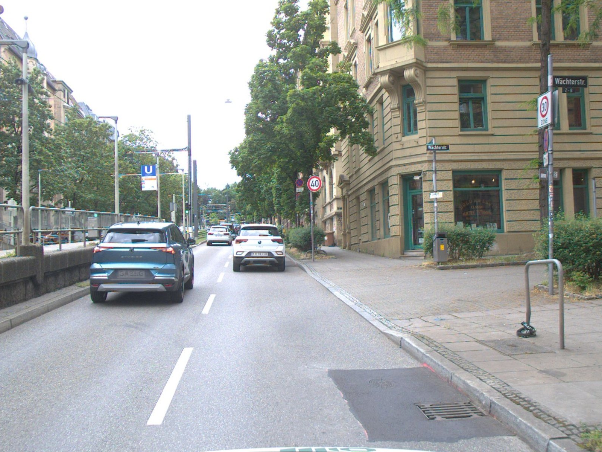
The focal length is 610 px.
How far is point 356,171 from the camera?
3149cm

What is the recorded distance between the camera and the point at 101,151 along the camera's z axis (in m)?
63.9

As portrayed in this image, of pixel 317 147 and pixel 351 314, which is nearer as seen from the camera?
pixel 351 314

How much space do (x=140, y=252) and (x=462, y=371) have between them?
262 inches

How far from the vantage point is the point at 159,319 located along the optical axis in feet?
32.6

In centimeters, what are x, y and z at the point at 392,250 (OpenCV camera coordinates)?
(360, 92, 2386)

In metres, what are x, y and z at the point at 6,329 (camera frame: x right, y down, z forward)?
(-4.25, 1.43, 8.74)

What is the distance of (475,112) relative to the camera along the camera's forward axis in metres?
28.1

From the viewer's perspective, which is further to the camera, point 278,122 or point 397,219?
point 278,122

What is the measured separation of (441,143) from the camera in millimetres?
23007

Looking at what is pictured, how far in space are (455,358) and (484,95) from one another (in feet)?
62.2

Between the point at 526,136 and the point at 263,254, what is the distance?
11.3 metres

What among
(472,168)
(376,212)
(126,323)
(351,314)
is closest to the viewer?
(126,323)

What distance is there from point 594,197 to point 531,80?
4.94 metres

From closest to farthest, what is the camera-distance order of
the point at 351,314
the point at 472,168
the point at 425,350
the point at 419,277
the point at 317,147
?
the point at 425,350 → the point at 351,314 → the point at 419,277 → the point at 472,168 → the point at 317,147

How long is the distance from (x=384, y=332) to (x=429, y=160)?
49.1ft

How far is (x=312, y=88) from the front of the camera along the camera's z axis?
23.8 meters

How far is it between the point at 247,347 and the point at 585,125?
20.5 metres

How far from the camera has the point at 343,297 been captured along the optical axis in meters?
12.9

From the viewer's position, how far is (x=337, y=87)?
22934 mm

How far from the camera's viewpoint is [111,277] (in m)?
10.5

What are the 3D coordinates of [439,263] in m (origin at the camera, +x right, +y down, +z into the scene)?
(4.24, 1.08, 18.61)

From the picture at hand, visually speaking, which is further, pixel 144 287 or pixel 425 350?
pixel 144 287
